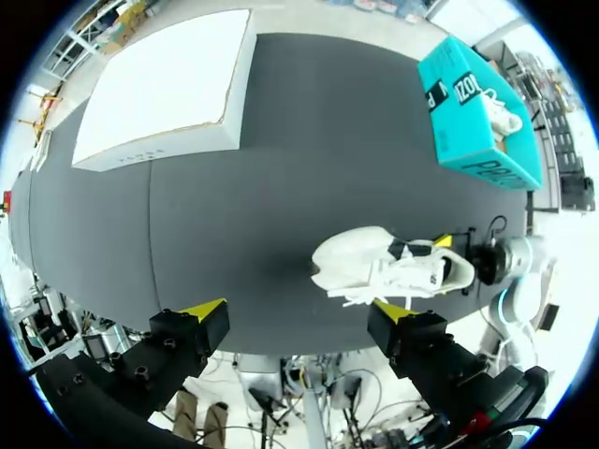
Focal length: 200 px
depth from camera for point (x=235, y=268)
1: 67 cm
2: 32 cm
2
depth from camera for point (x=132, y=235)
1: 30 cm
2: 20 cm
1
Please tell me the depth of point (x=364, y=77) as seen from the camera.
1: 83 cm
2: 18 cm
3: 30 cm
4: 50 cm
3
